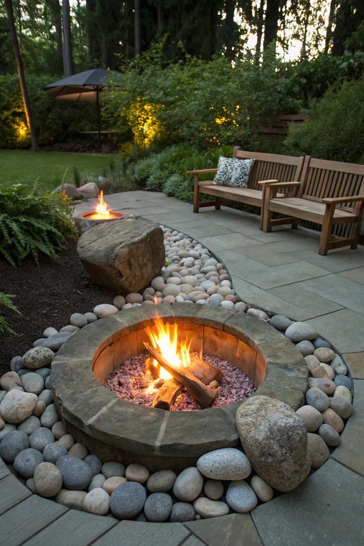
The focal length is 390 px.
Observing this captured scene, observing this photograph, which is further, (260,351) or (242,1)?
(242,1)

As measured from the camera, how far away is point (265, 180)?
5.41 metres

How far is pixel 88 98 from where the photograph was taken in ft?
47.2

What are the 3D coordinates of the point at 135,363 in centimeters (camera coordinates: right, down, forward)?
(-31, 59, 252)

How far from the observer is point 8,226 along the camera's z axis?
3.50 meters

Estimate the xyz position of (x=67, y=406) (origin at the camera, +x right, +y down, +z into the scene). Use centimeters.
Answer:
(-54, 63, 183)

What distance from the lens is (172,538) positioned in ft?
4.55

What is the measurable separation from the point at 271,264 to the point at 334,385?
198 cm

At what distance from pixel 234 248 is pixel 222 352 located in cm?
210

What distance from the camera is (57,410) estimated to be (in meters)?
2.00

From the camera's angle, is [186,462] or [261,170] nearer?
[186,462]

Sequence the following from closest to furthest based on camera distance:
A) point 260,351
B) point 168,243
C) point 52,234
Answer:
1. point 260,351
2. point 52,234
3. point 168,243

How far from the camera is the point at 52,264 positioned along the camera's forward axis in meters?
3.60

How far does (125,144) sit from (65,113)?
606 centimetres

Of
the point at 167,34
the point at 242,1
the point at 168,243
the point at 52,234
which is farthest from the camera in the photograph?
the point at 242,1

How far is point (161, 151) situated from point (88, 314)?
792 centimetres

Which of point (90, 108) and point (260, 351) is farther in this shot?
point (90, 108)

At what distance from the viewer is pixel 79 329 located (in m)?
2.56

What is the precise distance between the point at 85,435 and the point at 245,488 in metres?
0.75

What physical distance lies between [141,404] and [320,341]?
4.23ft

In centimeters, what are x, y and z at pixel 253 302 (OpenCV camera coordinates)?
(59, 25, 318)

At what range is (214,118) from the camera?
8.48m

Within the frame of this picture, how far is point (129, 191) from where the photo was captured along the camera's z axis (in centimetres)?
794
